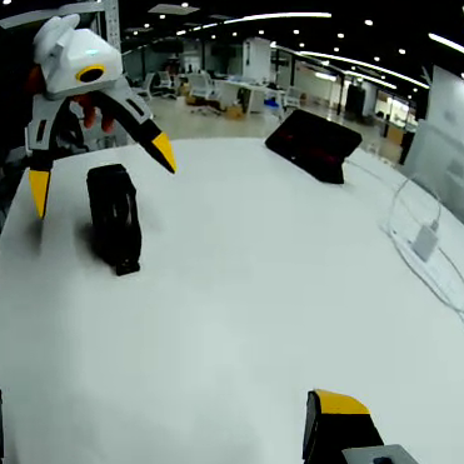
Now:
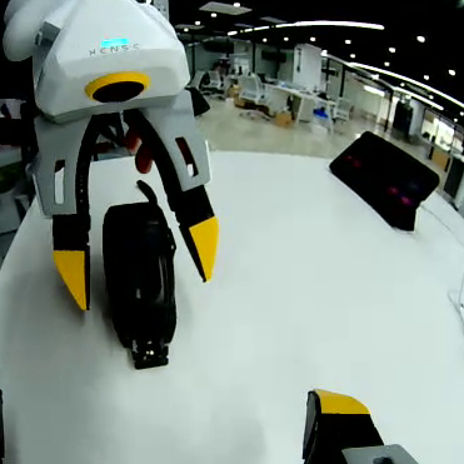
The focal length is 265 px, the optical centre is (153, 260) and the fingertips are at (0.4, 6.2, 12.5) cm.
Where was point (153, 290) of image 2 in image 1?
[124, 213]
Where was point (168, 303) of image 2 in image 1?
[135, 226]
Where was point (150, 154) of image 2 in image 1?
[112, 116]
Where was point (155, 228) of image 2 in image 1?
[122, 175]
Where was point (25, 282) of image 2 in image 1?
[17, 247]
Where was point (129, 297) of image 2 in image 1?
[107, 217]
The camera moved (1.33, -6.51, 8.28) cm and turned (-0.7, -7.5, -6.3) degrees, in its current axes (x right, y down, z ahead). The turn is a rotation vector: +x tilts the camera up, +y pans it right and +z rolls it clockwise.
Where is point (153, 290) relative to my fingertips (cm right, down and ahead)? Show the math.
Match in image 1: (124, 213)
Lens distortion: small
Corrected for the turn = (124, 213) rotated by (0.7, 7.5, 6.3) degrees = (164, 209)
Parallax in y = 209 - 290 = -81 px
Pixels from centre = 209 - 260 = -51 px
Depth = (focal length * move down - pixels from centre * move ahead) / parallax = (265 * (-6.51) - (-51) * 8.28) / (-81) = (-1725.15 - (-422.28)) / (-81) = -1302.87 / (-81) = 16.1 cm
Right of the camera = (x - centre x) * depth / focal length = (153 - 153) * 16.1 / 265 = 0.0 cm
Down from the camera = (y - centre y) * depth / focal length = (290 - 260) * 16.1 / 265 = 1.8 cm
From the fingertips = (right, down, depth) - fingertips = (0.0, 1.8, 16.1) - (0.4, 6.2, 12.5) = (-0.4, -4.4, 3.6) cm
Between the fingers? no
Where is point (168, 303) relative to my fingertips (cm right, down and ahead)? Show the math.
Match in image 1: (135, 226)
Lens distortion: small
Corrected for the turn = (135, 226) rotated by (0.7, 7.5, 6.3) degrees = (174, 223)
Parallax in y = 223 - 303 = -80 px
Pixels from centre = 223 - 260 = -37 px
Depth = (focal length * move down - pixels from centre * move ahead) / parallax = (265 * (-6.51) - (-37) * 8.28) / (-80) = (-1725.15 - (-306.36)) / (-80) = -1418.79 / (-80) = 17.7 cm
Right of the camera = (x - centre x) * depth / focal length = (168 - 153) * 17.7 / 265 = 1.0 cm
Down from the camera = (y - centre y) * depth / focal length = (303 - 260) * 17.7 / 265 = 2.9 cm
From the fingertips = (right, down, depth) - fingertips = (1.0, 2.9, 17.7) - (0.4, 6.2, 12.5) = (0.6, -3.3, 5.2) cm
Between the fingers? no
